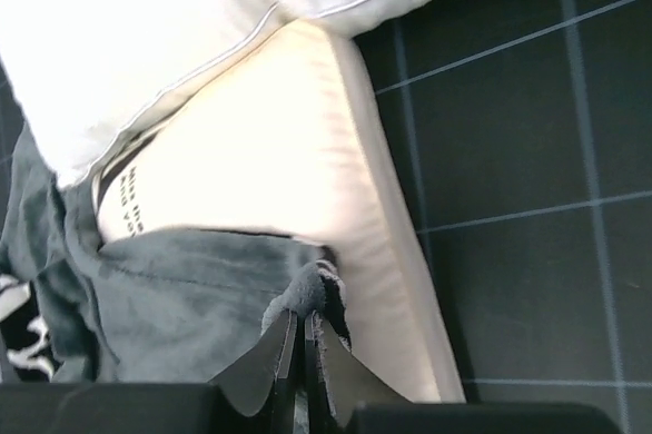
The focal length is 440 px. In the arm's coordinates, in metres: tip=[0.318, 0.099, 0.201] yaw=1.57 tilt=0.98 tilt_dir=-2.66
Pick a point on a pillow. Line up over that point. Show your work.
Pillow: at (98, 69)
Where the gripper would land: (457, 282)
Error right in the picture ≈ -0.197 m
Error up in the picture ≈ 0.142 m
Picture right, in the arm's axes = (cos(yaw), sin(yaw)) = (cos(1.57), sin(1.57)) = (0.001, 1.000)
Picture up, in the arm's axes = (-sin(yaw), cos(yaw)) = (-1.000, 0.001)
Move = error right × picture right + error up × picture up = -0.197 × (0.001, 1.000) + 0.142 × (-1.000, 0.001) = (-0.142, -0.197) m
New position = tip + move = (0.318, 0.099) + (-0.142, -0.197) = (0.176, -0.098) m
Distance to move = √((-0.142)² + (-0.197)²) = 0.243 m
Already lined up (within 0.02 m)? 0.243 ≥ 0.02, so no
